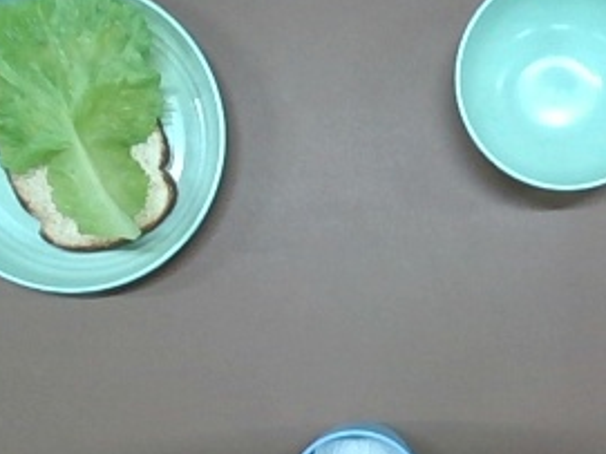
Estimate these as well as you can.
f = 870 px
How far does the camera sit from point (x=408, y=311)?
That's 57.5 centimetres.

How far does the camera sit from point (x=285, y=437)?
That's 57.8 centimetres.

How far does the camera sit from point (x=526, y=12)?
That's 55.2 centimetres.

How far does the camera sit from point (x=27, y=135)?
That's 58.1 centimetres.

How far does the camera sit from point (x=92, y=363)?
That's 59.5 centimetres.

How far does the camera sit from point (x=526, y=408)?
That's 56.2 centimetres.

